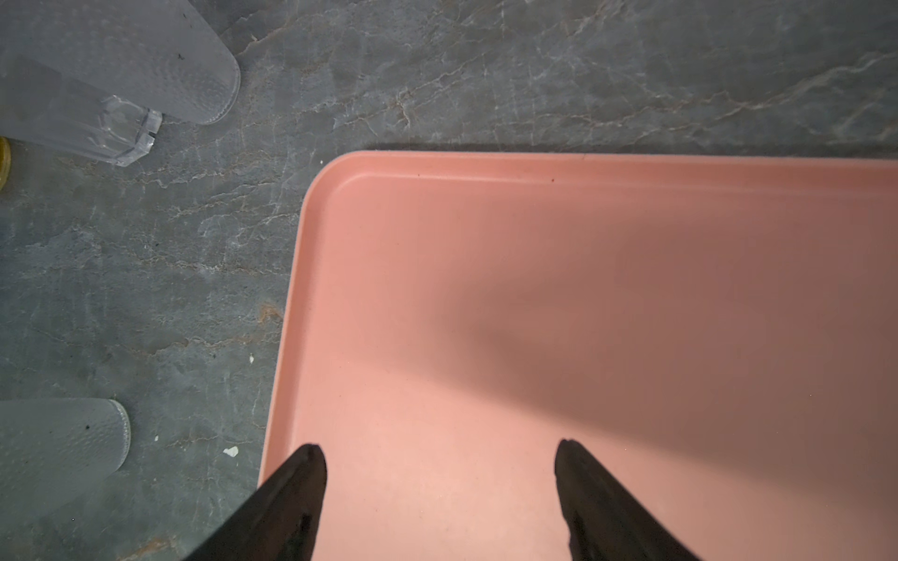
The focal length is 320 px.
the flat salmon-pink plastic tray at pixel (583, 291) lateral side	right
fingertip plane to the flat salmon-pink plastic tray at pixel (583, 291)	6.4 cm
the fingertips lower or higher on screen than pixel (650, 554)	higher
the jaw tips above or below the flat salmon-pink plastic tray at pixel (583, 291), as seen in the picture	below
